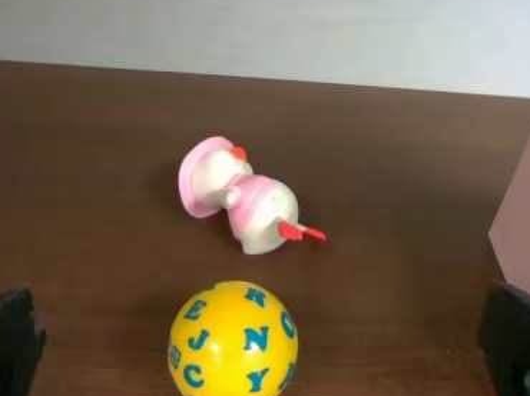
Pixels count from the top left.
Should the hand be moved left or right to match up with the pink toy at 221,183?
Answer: Left
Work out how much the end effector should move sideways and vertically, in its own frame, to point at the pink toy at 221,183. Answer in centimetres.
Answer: Left: 3.3 cm, down: 10.6 cm
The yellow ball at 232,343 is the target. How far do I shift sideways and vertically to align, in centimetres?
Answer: Left: 1.5 cm, down: 11.0 cm
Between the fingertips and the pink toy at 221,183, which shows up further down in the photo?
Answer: The fingertips
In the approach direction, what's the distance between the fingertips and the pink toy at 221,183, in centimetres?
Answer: 23.1 cm
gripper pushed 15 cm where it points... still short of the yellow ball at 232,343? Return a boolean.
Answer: False
